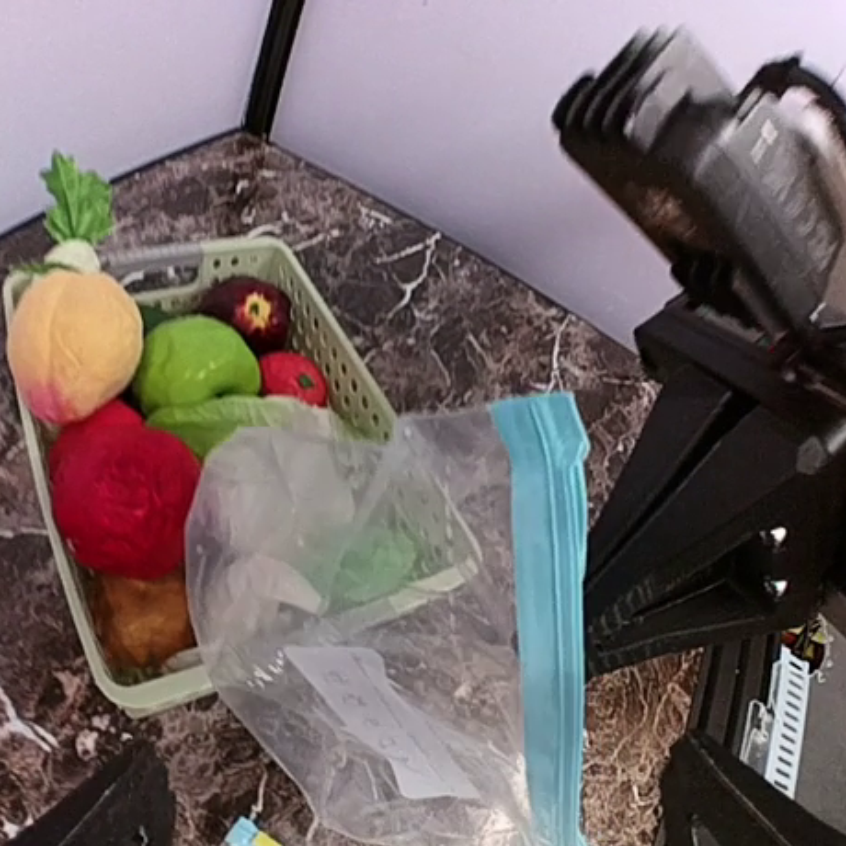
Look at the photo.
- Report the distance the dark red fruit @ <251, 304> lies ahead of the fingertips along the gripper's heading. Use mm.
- 340 mm.
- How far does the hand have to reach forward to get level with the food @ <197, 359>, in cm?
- 26.3 cm.
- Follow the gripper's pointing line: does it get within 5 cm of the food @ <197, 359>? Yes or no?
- No.
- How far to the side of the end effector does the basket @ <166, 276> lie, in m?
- Left by 0.176 m.
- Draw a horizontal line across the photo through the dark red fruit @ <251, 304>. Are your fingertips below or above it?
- Below.
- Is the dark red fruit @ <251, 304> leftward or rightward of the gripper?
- Left.
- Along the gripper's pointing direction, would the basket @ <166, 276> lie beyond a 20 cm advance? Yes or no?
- Yes.
